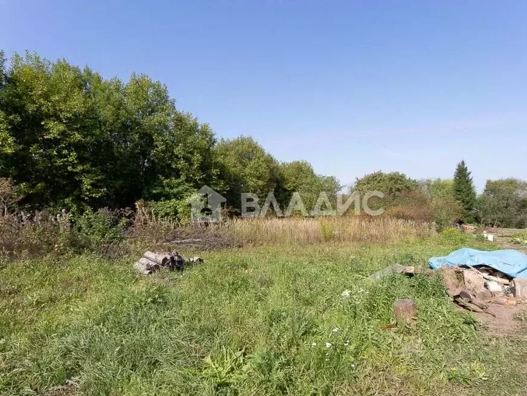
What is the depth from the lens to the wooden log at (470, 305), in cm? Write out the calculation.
Opposite edges: (453, 297), (483, 312)
Real size across the line of sight ≈ 40.4 cm
Apparent size = √((483 − 453)² + (312 − 297)²) = 34 px
Focal length ≈ 300 px
Depth = focal length × real size / apparent size = 300 × 40.4 / 34 = 356.5 cm
